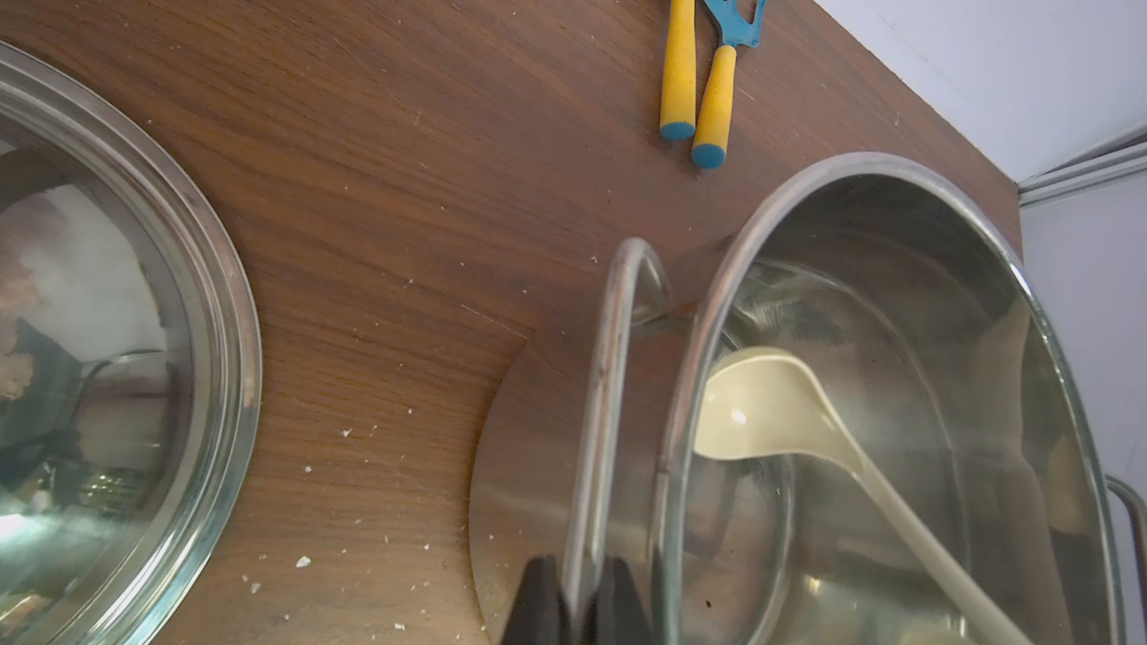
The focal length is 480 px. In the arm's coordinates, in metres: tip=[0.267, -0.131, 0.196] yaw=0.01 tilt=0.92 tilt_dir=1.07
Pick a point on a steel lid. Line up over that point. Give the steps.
Steel lid: pixel (79, 343)
Going straight down, the gripper lands at: (382, 487)
Offset right in the picture ≈ -0.122 m
Offset up in the picture ≈ 0.056 m
Picture right, in the arm's axes = (cos(yaw), sin(yaw)) = (cos(0.01), sin(0.01)) = (1.000, 0.010)
Picture up, in the arm's axes = (-sin(yaw), cos(yaw)) = (-0.010, 1.000)
Move = offset right × picture right + offset up × picture up = -0.122 × (1.000, 0.010) + 0.056 × (-0.010, 1.000) = (-0.123, 0.055) m
New position = tip + move = (0.267, -0.131) + (-0.123, 0.055) = (0.144, -0.076) m
Length of the move = √((-0.123)² + 0.055²) = 0.135 m
Already lined up (within 0.02 m)? 0.135 ≥ 0.02, so no
